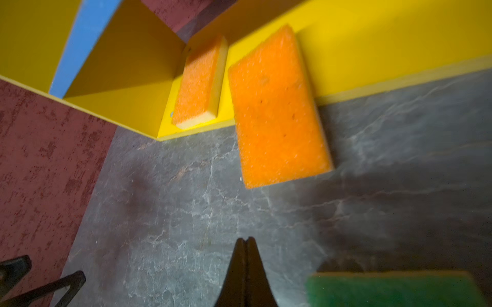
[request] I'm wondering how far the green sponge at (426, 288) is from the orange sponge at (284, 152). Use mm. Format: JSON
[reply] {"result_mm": 89}
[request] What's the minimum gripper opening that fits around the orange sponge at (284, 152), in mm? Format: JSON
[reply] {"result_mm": 69}
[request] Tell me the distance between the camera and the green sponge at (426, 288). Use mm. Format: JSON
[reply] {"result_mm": 75}
